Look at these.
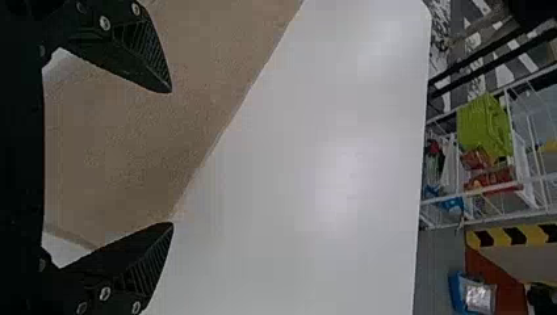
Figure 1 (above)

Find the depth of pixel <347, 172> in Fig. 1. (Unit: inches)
About 18.0in
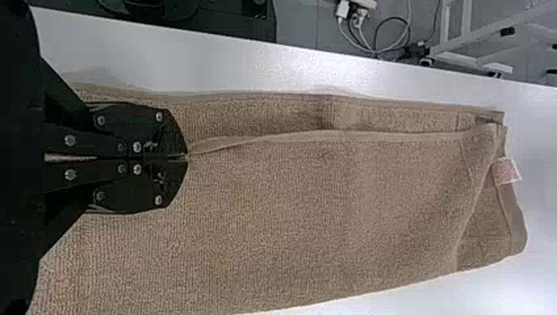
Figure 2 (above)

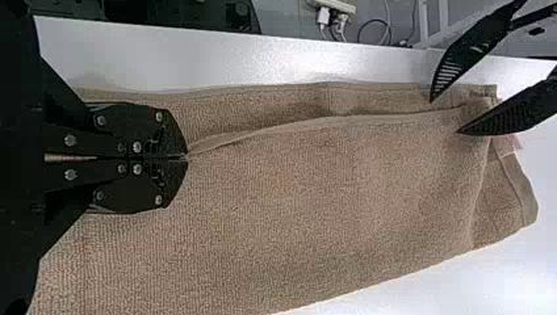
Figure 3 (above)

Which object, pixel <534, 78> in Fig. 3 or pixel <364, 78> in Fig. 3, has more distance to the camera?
Pixel <534, 78> in Fig. 3
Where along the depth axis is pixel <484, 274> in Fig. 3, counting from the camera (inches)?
About 12.0in
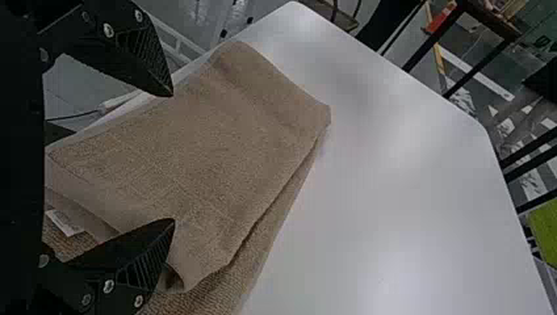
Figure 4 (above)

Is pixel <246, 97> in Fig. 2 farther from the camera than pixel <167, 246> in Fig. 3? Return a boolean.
True
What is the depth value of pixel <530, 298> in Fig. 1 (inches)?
About 92.6in
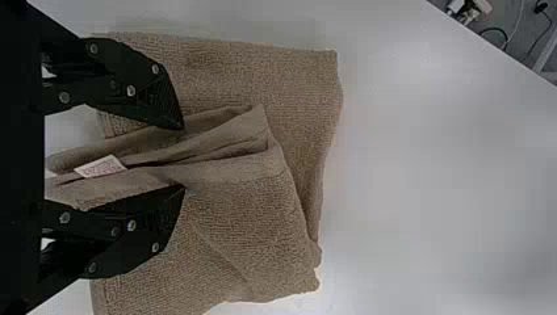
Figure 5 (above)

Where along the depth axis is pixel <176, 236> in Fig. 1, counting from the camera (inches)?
About 11.3in
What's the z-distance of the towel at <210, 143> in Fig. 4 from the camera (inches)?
About 11.8in
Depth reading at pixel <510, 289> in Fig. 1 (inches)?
About 88.0in
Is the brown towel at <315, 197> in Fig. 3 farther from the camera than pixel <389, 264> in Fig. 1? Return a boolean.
False
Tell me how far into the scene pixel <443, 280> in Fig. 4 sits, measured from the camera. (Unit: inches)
About 13.2in
